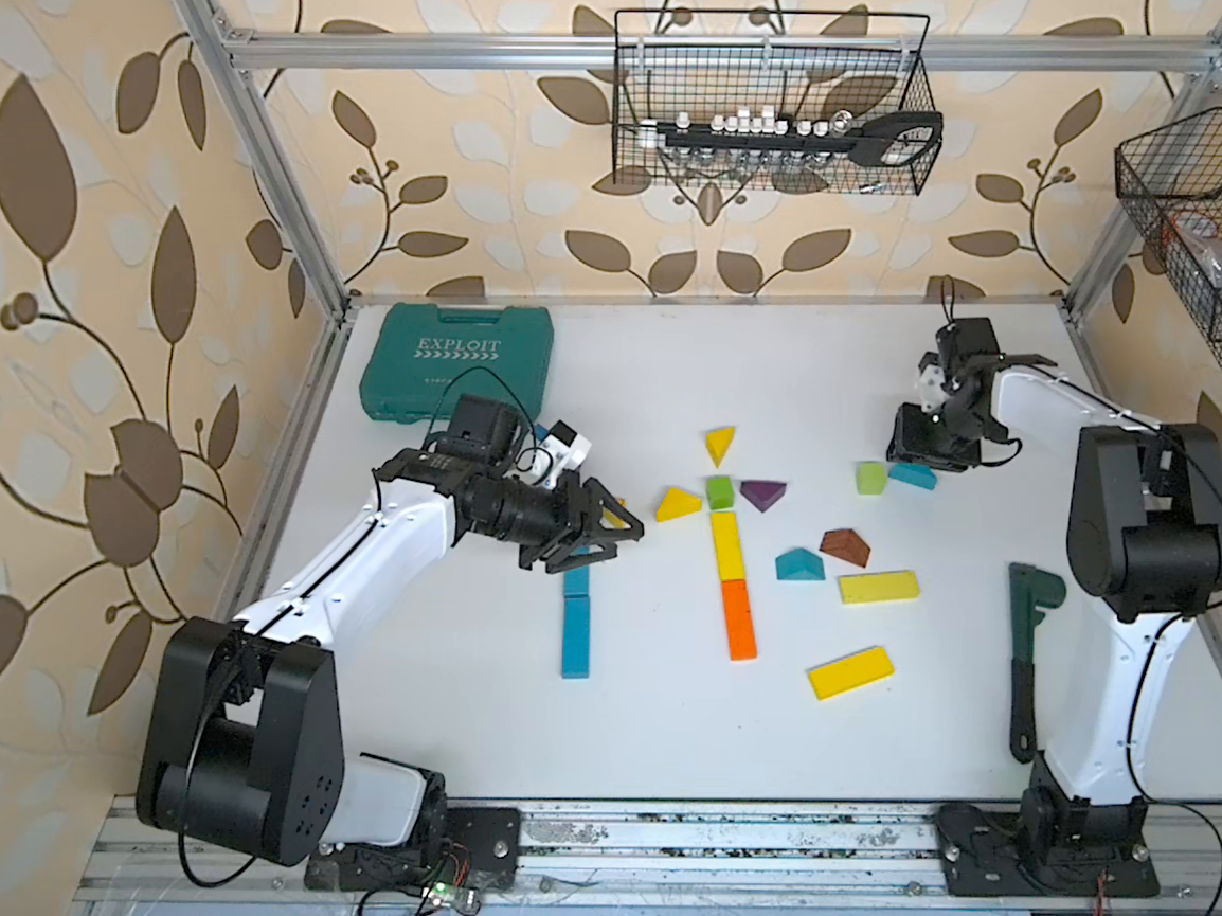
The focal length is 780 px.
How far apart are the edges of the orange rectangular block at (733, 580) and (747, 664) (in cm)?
9.5
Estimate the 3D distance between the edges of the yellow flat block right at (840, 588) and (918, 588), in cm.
9.3
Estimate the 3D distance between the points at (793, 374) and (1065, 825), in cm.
65.6
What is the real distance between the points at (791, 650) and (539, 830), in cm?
32.1
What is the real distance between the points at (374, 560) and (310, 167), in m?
0.763
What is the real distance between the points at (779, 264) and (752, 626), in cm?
56.7
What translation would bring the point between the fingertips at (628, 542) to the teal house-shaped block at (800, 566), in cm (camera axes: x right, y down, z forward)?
20.0, 5.3, 12.1
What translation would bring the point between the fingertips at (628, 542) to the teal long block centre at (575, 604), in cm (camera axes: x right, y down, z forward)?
-6.6, 9.3, 10.3
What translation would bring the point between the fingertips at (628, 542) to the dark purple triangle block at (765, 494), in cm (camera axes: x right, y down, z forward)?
16.6, -2.4, 17.9
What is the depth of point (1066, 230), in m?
1.159
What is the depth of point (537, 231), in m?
1.164
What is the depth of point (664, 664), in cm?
87.5
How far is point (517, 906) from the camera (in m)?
0.726
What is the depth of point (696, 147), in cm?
89.3
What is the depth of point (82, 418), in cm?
74.1
